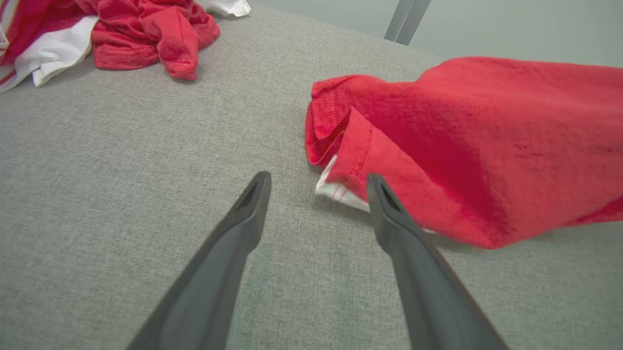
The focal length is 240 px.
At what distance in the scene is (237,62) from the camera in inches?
9.71

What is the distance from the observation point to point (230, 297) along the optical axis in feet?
0.213

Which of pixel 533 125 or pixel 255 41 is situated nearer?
pixel 533 125

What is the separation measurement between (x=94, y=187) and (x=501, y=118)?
0.261 meters

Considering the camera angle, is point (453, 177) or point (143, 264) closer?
point (143, 264)

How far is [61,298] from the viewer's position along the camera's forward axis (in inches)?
4.66

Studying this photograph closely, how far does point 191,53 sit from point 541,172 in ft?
0.899

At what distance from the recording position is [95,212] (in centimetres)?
14.2

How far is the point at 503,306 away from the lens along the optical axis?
15.4 cm

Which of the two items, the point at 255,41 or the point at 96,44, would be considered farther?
the point at 255,41

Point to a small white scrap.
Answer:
[336,192]

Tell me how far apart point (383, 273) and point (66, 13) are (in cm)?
35.9

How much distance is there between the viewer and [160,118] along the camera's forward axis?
0.188m

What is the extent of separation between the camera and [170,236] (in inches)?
5.63

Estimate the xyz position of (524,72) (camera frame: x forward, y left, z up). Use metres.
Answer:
(0.161, -0.152, 0.067)

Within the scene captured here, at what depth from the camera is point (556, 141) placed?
0.450 ft

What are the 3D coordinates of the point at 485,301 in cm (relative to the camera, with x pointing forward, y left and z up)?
(15.4, -11.7, -9.1)

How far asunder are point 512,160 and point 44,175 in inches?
11.92
